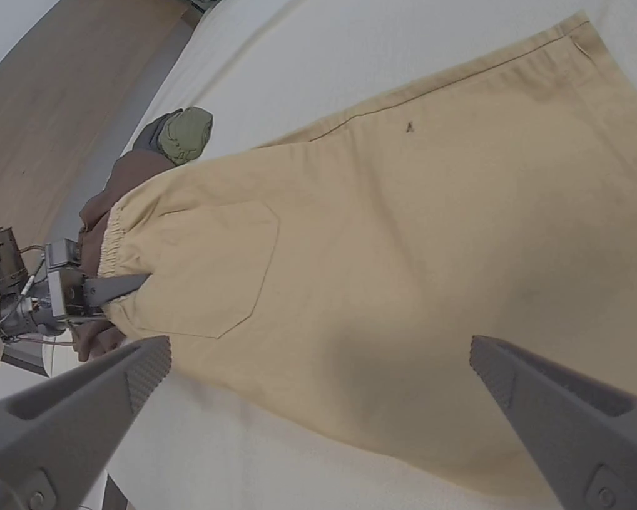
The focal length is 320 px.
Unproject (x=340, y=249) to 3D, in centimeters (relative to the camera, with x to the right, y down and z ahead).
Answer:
(1.5, -0.3, 23.2)

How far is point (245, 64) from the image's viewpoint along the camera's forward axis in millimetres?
516

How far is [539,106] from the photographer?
0.572 ft

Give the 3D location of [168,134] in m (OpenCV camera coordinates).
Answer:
(-0.267, -0.202, 0.514)

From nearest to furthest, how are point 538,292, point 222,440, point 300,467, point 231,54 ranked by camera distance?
point 538,292 → point 300,467 → point 222,440 → point 231,54

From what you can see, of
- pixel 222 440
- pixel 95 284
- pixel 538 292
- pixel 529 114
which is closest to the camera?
pixel 538 292

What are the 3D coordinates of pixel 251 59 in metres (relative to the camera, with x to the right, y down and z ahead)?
(-0.124, -0.348, 0.510)

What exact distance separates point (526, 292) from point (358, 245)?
0.112 metres

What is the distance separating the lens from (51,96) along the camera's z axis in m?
0.719

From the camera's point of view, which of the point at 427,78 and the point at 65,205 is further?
the point at 65,205

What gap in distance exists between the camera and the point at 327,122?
10.80 inches

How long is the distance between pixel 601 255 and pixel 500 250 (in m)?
0.055

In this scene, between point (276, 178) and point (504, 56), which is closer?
point (504, 56)

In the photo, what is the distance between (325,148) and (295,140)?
0.134ft

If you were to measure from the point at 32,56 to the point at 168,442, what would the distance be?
1097 millimetres

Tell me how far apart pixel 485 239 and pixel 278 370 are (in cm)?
15.8

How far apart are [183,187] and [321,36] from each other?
28.2 centimetres

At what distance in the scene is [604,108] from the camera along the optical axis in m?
0.146

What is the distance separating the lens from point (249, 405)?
24.9 cm

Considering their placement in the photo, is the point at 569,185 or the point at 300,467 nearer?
the point at 569,185

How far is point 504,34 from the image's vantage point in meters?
0.204

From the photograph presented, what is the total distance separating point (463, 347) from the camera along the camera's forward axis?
17.0 centimetres

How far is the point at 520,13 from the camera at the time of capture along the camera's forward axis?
0.647 ft
